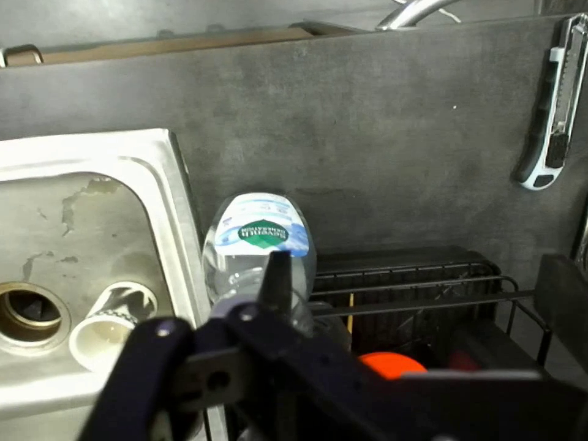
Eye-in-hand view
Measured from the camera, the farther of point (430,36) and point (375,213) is point (375,213).
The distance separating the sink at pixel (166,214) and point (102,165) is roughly 2.7 in.
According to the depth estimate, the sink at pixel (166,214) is 17.2 in from the camera.
